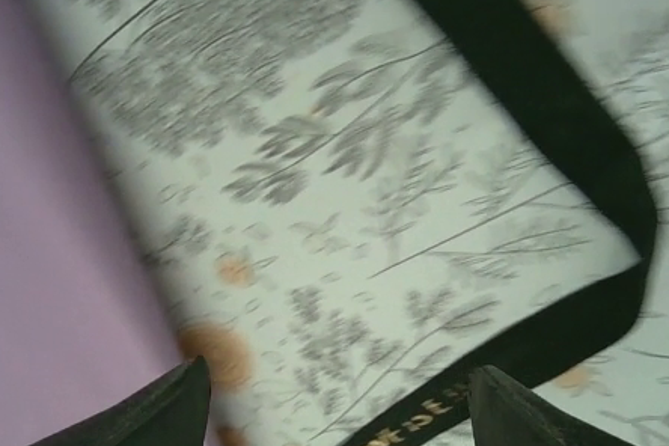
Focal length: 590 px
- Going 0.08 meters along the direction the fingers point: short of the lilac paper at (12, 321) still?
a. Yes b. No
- b
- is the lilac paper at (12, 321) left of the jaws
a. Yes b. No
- a
